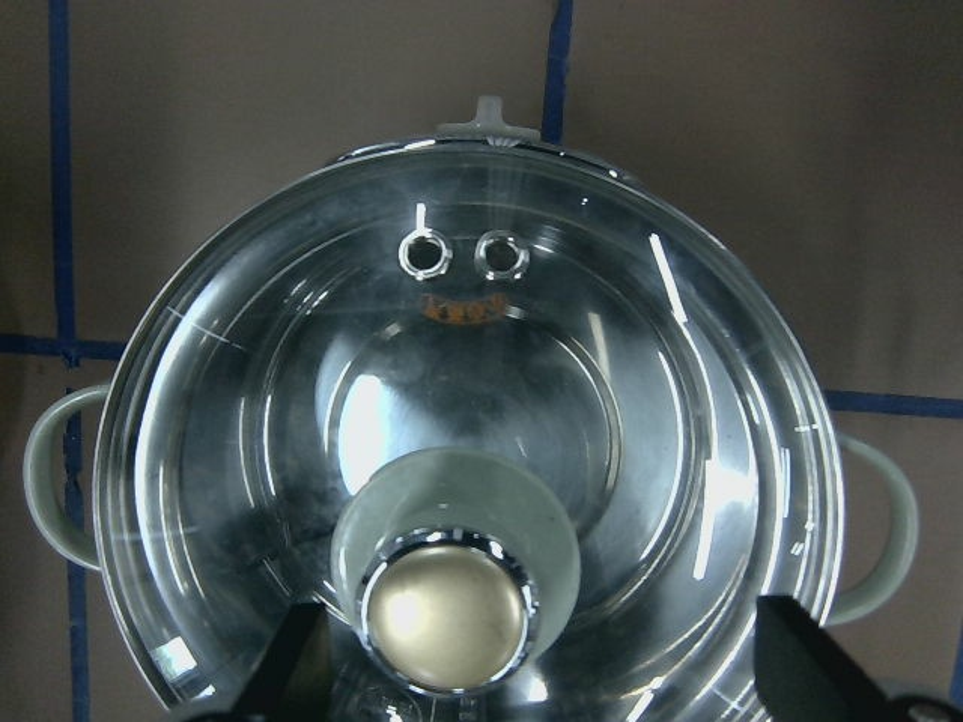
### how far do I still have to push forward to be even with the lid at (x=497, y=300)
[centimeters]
13.7 cm

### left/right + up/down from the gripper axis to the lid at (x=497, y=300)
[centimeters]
left 0.7 cm and up 7.2 cm

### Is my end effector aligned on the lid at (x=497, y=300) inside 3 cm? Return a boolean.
false

